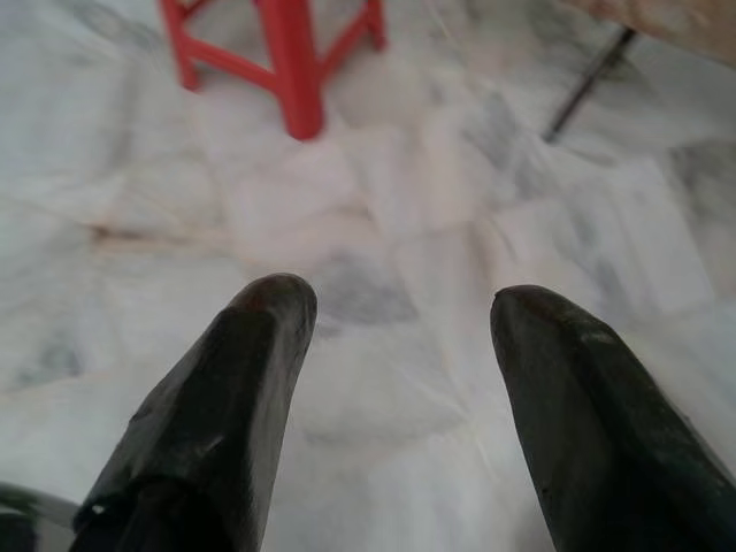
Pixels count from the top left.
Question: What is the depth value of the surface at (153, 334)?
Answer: ~80.1 cm

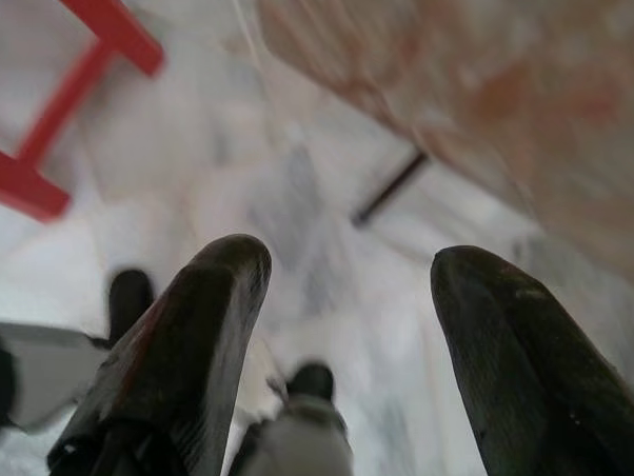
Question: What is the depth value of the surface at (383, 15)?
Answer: ~30.6 cm

